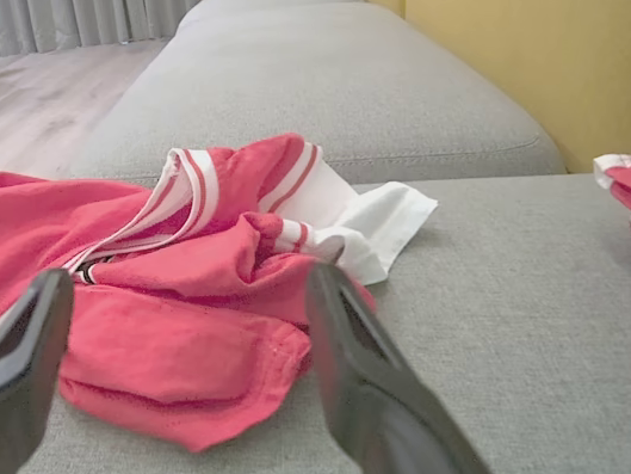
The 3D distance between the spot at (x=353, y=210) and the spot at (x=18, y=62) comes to 351 centimetres.
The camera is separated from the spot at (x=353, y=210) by 34 centimetres.
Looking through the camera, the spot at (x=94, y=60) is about 306 centimetres away.
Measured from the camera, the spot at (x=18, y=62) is 320 centimetres away.
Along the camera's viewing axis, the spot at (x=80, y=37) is 354 centimetres out.
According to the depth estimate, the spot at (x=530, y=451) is 23 centimetres from the camera.
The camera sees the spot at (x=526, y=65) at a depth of 82 centimetres.
